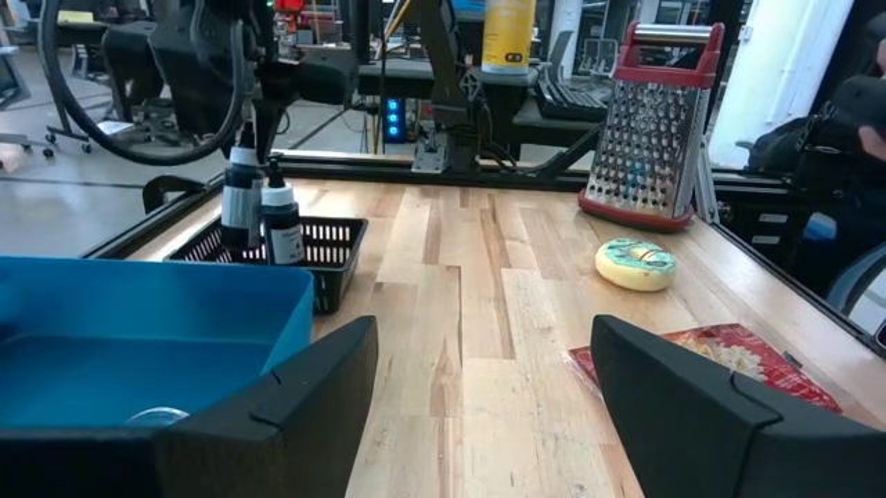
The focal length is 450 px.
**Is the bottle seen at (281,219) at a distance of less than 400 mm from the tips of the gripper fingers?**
Yes

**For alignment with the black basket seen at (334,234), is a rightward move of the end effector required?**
No

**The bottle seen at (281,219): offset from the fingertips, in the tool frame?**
Left by 164 mm, down by 56 mm and forward by 302 mm

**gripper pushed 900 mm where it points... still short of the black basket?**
No

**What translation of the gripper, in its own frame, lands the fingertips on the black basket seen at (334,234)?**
Left by 128 mm, down by 84 mm and forward by 346 mm

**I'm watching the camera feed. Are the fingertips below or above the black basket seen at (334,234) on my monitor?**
Below

